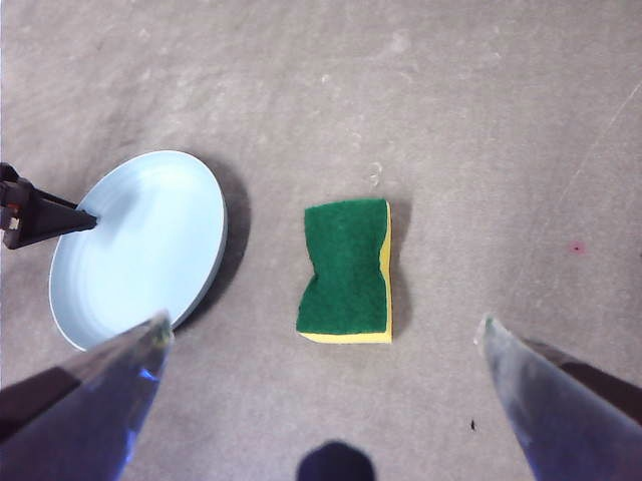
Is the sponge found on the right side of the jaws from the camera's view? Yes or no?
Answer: yes
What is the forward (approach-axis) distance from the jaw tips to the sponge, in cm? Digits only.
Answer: 18.6
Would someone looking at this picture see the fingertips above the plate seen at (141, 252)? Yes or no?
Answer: no
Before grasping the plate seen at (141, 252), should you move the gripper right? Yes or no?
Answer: no
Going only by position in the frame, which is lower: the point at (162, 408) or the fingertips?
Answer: the point at (162, 408)
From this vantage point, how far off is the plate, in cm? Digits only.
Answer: 43.7
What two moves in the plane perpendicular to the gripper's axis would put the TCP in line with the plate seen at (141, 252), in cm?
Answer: left: 18.0; down: 9.8
